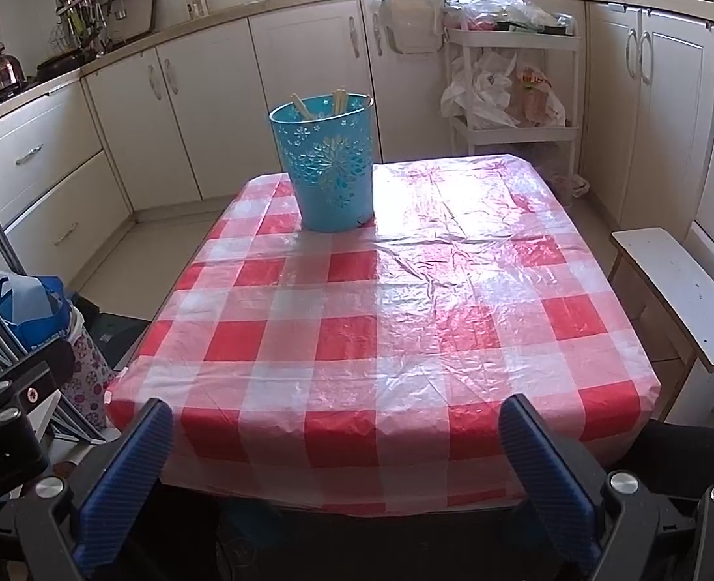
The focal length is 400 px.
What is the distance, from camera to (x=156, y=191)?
1.503 meters

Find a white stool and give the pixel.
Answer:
(686, 298)

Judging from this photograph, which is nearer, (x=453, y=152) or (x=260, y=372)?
(x=260, y=372)

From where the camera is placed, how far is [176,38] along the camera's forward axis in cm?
108.5

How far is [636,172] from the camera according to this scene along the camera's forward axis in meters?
0.890

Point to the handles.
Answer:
[337, 102]

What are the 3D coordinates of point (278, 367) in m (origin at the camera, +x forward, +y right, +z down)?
(0.349, -0.070, 0.069)

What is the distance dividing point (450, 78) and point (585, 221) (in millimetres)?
624

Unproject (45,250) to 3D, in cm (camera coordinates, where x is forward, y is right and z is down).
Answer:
(107.1, -106.7, -13.8)

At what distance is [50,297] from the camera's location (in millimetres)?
668

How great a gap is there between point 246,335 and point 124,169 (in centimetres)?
147.1

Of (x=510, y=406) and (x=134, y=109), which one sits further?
(x=134, y=109)

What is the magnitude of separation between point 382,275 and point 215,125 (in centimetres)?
118.3

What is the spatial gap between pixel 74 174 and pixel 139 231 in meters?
0.423

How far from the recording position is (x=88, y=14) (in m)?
1.249

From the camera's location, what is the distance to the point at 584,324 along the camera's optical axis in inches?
13.18

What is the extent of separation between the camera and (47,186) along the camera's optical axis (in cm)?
106.4

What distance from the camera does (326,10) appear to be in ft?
3.384

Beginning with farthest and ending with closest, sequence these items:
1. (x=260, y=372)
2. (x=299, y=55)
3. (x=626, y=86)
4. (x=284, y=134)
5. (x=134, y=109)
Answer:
(x=134, y=109) → (x=299, y=55) → (x=626, y=86) → (x=284, y=134) → (x=260, y=372)
